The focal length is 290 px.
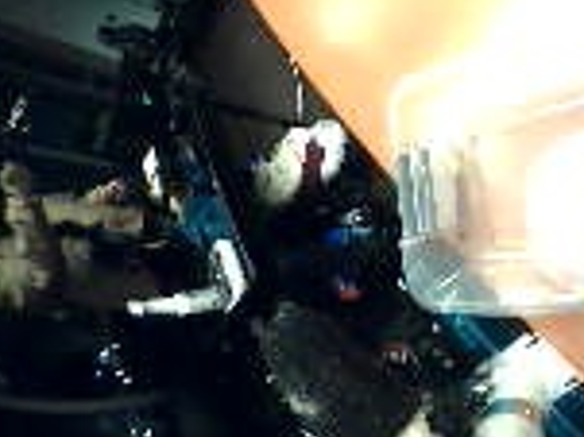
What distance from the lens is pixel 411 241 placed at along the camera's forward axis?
1.122 ft

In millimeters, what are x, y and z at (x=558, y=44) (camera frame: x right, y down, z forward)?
(285, -178, 187)

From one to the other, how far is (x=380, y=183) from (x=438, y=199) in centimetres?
89.5

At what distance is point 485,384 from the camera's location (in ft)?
1.400

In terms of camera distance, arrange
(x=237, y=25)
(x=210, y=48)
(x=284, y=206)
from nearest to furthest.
(x=284, y=206) → (x=237, y=25) → (x=210, y=48)

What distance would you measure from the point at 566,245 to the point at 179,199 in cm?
110.4

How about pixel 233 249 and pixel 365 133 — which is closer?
pixel 365 133

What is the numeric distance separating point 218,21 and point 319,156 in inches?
128.89

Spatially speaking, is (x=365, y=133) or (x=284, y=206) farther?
(x=284, y=206)

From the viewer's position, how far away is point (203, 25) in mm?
3825

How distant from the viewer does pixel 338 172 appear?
1.297 metres

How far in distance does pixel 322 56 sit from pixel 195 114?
0.571 metres

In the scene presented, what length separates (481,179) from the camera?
0.409 metres

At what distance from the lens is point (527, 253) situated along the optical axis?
0.343m

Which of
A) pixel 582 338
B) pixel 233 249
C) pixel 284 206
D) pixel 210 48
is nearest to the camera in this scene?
pixel 582 338

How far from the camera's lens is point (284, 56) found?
2.232 m

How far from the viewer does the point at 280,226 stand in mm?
1513

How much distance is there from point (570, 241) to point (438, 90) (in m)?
0.276

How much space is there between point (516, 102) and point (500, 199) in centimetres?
16.2

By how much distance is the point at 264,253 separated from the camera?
0.795 meters

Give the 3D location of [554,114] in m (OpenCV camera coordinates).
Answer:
(0.389, -0.137, 0.299)

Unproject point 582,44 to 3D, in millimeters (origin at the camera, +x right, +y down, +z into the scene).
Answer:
(318, -180, 175)

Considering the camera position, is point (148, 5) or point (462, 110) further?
point (148, 5)
